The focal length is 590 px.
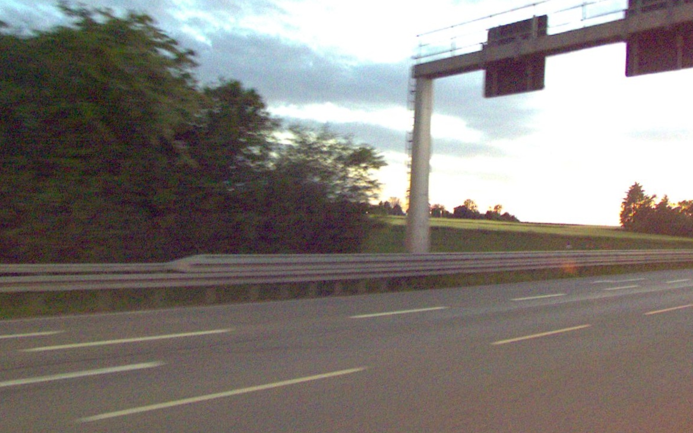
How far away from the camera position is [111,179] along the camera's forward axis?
52.9 ft

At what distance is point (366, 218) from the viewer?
22302 millimetres

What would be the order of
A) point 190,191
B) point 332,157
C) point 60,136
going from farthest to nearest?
point 332,157 → point 190,191 → point 60,136

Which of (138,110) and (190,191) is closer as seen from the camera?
(138,110)

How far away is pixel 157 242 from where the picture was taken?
56.6 feet

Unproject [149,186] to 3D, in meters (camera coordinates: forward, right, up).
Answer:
(17.46, -5.87, 0.87)

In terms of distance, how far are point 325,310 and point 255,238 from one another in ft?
24.4

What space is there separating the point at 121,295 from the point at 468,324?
9.13 metres

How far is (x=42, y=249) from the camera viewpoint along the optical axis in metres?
15.4

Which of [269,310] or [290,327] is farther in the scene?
[269,310]

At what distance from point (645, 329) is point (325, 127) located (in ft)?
43.2

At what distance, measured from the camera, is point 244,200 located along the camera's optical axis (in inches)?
758

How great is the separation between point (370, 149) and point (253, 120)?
4.61 m

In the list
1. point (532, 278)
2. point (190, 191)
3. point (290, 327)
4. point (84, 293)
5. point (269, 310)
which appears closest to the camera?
point (290, 327)

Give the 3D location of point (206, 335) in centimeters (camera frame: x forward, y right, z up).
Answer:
(905, -217, -178)

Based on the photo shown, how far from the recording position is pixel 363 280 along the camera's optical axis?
18.3m

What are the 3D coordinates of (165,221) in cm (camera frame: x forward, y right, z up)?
(1731, -536, -13)

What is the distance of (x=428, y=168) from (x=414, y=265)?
3653 millimetres

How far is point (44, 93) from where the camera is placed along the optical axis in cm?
1544

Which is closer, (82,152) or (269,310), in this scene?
(269,310)

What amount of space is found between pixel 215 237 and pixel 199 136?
3.10m

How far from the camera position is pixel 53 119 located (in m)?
15.5

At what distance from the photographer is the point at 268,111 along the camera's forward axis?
2187 cm
